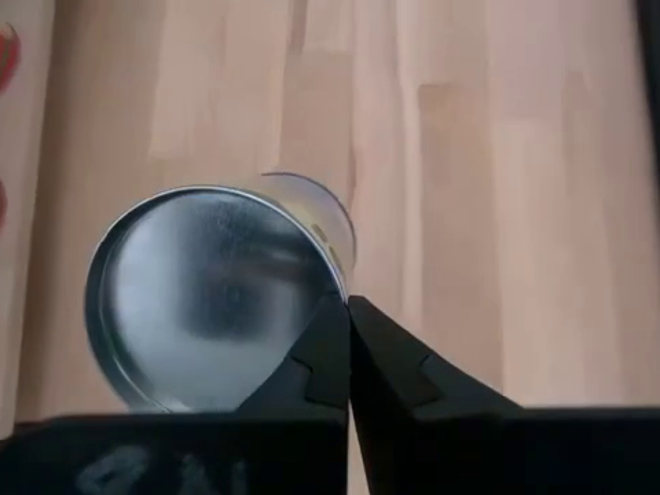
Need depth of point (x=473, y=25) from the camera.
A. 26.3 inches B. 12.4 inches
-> B.
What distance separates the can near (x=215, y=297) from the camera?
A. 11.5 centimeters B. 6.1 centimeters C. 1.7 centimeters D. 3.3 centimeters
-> A.
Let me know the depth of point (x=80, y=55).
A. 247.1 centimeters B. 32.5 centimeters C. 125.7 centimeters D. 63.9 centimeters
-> B.
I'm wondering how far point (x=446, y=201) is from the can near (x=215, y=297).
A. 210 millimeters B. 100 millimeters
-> A.
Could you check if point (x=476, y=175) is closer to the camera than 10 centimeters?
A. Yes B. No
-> B.
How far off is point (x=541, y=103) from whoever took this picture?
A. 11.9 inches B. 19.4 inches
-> A.
